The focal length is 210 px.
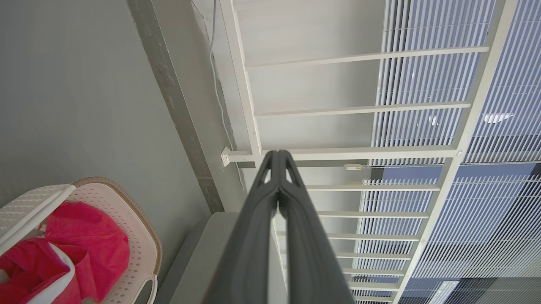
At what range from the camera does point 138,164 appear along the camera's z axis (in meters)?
0.574

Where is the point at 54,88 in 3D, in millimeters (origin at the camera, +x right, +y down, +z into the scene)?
(-415, -109, 377)

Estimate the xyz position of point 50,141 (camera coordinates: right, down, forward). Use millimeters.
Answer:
(-413, -6, 367)

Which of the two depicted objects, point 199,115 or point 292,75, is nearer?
point 199,115

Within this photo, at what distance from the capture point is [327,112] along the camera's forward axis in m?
0.768

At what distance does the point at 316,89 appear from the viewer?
3.210 feet

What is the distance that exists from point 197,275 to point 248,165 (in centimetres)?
66.1

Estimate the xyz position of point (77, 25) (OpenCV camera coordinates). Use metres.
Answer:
(-0.412, -0.258, 0.417)

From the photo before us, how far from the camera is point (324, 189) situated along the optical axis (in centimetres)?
98.5

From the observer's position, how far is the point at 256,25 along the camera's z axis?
2.836 feet

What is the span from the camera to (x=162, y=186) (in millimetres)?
659

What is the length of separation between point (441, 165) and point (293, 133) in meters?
0.705

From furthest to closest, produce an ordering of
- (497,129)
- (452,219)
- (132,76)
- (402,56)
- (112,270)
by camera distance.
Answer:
(452,219) > (497,129) > (402,56) > (132,76) > (112,270)

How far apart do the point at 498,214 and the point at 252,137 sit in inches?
54.38

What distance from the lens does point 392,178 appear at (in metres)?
1.002

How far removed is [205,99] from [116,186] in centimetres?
51.9

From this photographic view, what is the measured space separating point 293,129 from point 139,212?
0.818 metres

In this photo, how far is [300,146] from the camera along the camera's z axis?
3.770ft

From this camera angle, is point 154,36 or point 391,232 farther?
point 391,232

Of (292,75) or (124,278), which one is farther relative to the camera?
(292,75)

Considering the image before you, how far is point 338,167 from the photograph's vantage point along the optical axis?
3.600 ft

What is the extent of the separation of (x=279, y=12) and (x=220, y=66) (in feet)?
1.141

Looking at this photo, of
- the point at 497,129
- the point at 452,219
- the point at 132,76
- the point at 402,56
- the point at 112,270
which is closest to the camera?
the point at 112,270
